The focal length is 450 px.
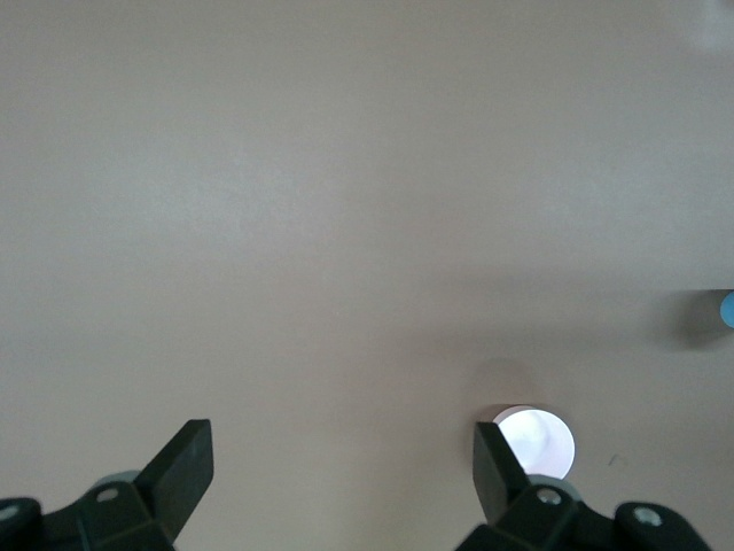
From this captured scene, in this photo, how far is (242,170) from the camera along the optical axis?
608 mm

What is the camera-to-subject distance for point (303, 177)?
0.61m

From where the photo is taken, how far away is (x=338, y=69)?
594 millimetres

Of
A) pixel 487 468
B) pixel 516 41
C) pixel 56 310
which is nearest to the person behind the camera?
pixel 487 468

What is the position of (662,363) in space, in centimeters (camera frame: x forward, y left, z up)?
(63.1, -41.8, -11.9)

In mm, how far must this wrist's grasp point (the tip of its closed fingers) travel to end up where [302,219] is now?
481

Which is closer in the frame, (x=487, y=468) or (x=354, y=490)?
(x=487, y=468)

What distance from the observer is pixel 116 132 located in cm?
60.3

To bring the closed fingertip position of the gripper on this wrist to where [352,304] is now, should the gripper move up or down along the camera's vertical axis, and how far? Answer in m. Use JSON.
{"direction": "up", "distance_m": 0.028}

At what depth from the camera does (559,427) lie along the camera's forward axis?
606 mm

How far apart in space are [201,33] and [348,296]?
1.327ft

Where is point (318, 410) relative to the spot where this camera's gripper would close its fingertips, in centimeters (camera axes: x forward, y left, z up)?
(47.7, 6.5, -12.5)

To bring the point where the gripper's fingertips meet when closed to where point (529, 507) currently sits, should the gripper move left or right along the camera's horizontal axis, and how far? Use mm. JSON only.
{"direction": "right", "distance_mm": 48}

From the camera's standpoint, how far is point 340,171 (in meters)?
0.61

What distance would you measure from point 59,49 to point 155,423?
0.53 metres

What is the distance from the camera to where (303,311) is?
627 mm

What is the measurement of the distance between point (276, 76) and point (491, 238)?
36.5 cm

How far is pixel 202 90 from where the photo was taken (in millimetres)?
597

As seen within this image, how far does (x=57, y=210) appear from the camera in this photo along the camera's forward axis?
614mm

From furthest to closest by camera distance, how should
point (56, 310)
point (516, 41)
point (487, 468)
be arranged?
point (56, 310) > point (516, 41) > point (487, 468)

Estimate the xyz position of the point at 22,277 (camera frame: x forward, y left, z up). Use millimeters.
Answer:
(624, 493, 5)

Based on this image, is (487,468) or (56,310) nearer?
(487,468)

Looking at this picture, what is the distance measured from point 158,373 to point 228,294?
0.512 ft

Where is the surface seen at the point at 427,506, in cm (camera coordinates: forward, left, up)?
(65.5, -8.4, -33.5)

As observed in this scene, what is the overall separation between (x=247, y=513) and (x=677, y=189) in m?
0.77

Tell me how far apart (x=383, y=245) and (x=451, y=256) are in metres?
0.10

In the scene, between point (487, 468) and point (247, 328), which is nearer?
point (487, 468)
